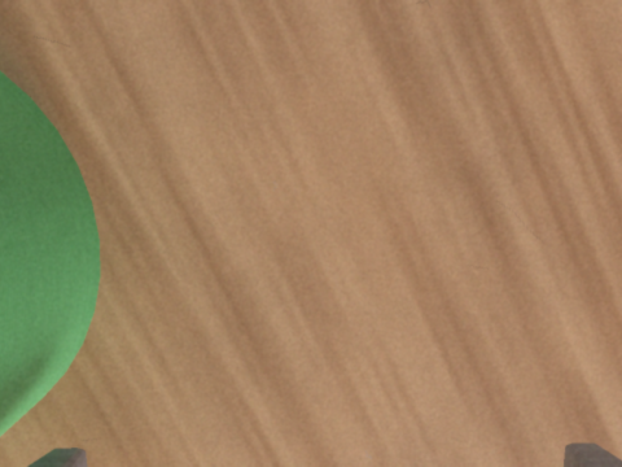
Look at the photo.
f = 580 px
Query: please estimate depth for the spot at pixel (297, 344)
A rough figure will do.
Result: 0.13 metres
Query: The spot at pixel (263, 372) — depth? A rough figure will do.
Result: 0.14 metres
Query: need distance the spot at pixel (349, 203) to the spot at pixel (191, 357)
A rough figure will do.
Result: 0.05 metres
Query: Find the depth of the spot at pixel (494, 40). A rough figure will do.
Result: 0.12 metres
Query: Based on this photo, what's the distance between the spot at pixel (263, 372) and the spot at pixel (494, 40)? A rough figure will do.
Result: 0.09 metres
Query: How far does the camera sit from the spot at pixel (127, 40)? A rough figure will do.
Result: 0.12 metres
